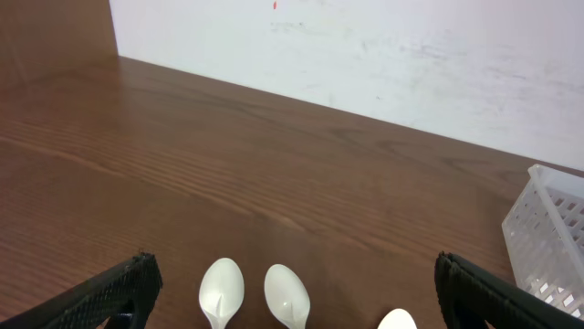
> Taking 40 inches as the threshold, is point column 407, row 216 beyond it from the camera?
Nope
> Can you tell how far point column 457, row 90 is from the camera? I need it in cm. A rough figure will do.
Approx. 53 centimeters
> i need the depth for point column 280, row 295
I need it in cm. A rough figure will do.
Approx. 26 centimeters
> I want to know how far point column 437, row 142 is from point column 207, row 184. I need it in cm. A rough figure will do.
Approx. 43 centimeters
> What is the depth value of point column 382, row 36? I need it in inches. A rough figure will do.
Approx. 20 inches
